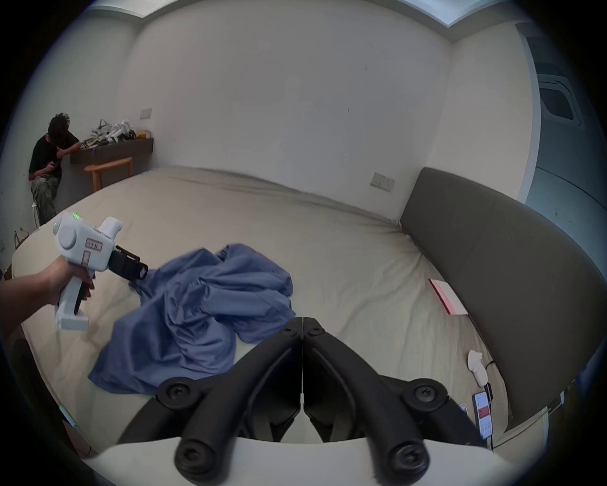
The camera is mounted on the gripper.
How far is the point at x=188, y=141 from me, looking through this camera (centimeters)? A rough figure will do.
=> Its depth is about 112cm.
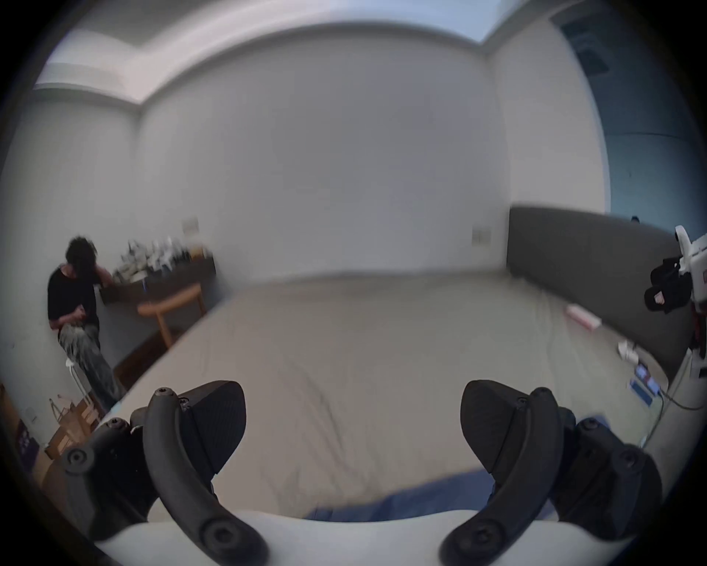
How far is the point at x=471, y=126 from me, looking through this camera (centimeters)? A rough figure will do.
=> Its depth is about 109cm.
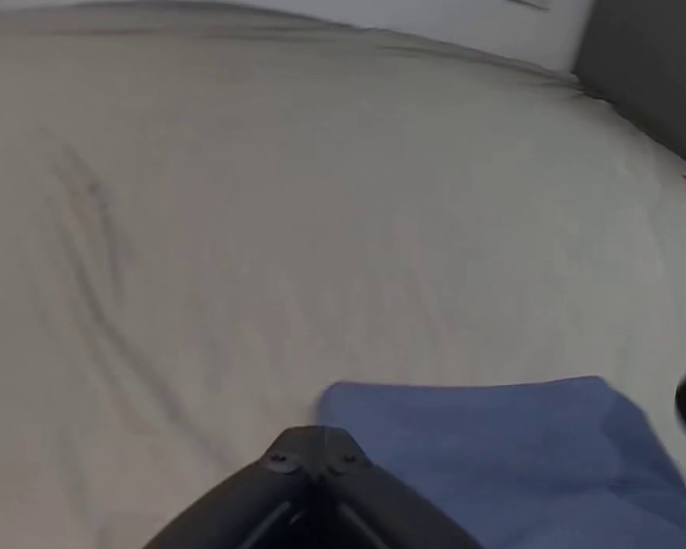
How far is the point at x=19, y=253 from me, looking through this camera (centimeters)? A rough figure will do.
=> Its depth is about 30cm.
